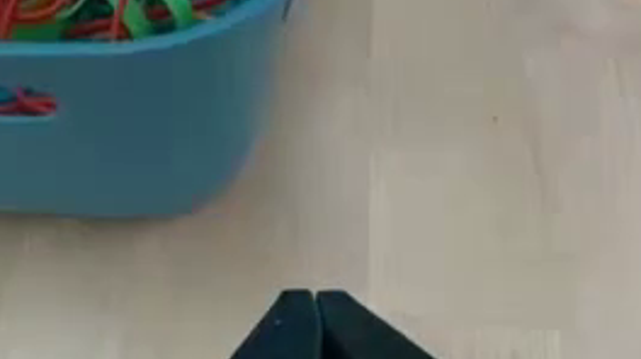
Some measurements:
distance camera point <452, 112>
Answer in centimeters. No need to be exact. Approx. 24 centimeters
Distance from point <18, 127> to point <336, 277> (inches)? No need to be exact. Approx. 4 inches
